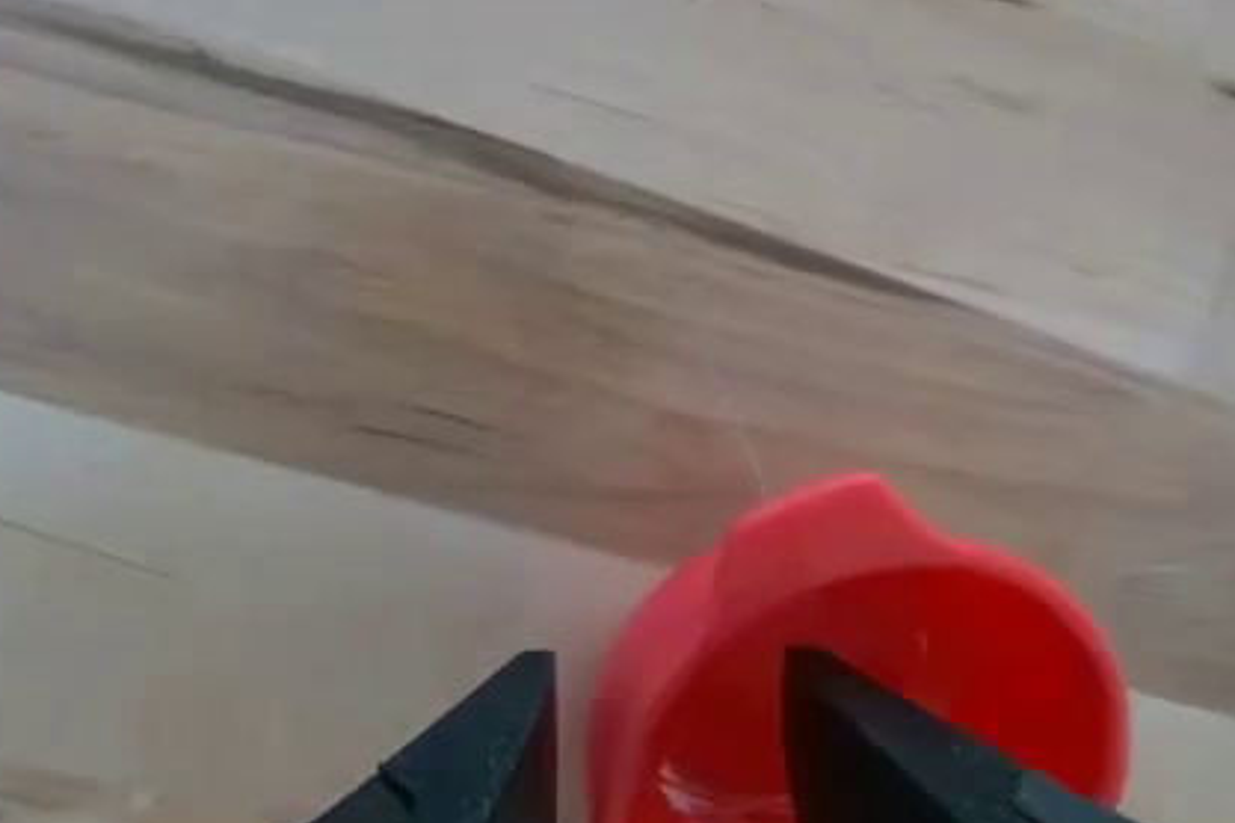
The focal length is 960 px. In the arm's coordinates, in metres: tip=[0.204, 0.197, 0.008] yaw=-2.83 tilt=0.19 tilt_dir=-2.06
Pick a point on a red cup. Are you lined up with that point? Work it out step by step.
Red cup: at (679, 783)
Going straight down, the gripper lands at: (652, 638)
Gap right in the image ≈ 0.003 m
Gap up in the image ≈ -0.020 m
Image right, in the arm's axes = (cos(yaw), sin(yaw)) = (cos(-2.83), sin(-2.83)) = (-0.952, -0.307)
Image up, in the arm's axes = (-sin(yaw), cos(yaw)) = (0.307, -0.952)
Move = gap right × image right + gap up × image up = 0.003 × (-0.952, -0.307) + (-0.020) × (0.307, -0.952) = (-0.009, 0.018) m
Target = tip + move = (0.204, 0.197) + (-0.009, 0.018) = (0.195, 0.215) m
Distance to move = √((-0.009)² + 0.018²) = 0.02012 m
Lined up (within 0.02 m)? 0.02012 ≥ 0.02, so no
